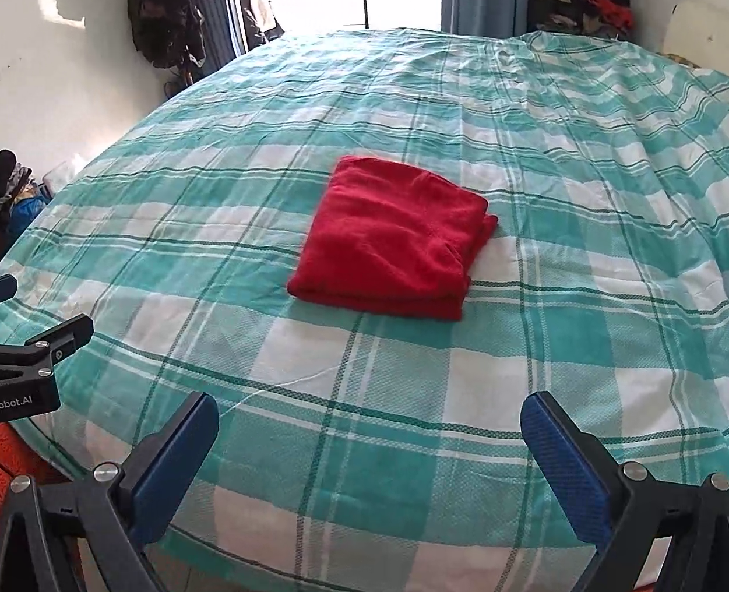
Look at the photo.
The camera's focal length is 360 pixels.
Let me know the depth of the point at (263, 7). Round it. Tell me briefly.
About 227 cm.

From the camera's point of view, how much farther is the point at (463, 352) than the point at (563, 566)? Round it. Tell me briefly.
12 cm.

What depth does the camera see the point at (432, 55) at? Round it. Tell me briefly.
95 cm, roughly.

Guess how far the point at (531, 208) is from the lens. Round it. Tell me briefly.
44 cm.

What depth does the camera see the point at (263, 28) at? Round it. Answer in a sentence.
I'd estimate 242 cm.

